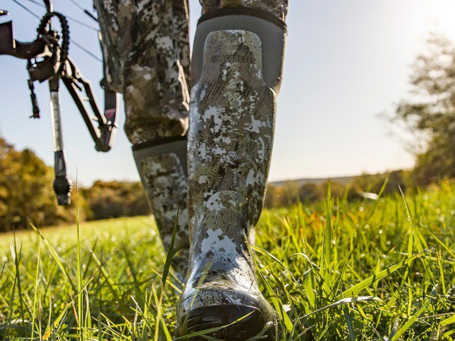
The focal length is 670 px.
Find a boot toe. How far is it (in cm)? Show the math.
Location: (229, 320)
Opposite edges: (178, 316), (275, 324)
Size in pixels = sqrt((275 - 178)^2 + (324 - 316)^2) = 97 px
Real size: about 10.9 cm
Depth = focal length * real size / size in pixels = 670 * 10.9 / 97 = 75.3 cm
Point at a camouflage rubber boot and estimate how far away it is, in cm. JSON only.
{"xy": [230, 171], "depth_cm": 90.6}
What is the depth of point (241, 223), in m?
0.894
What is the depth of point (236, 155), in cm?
90.9
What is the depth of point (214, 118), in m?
0.920
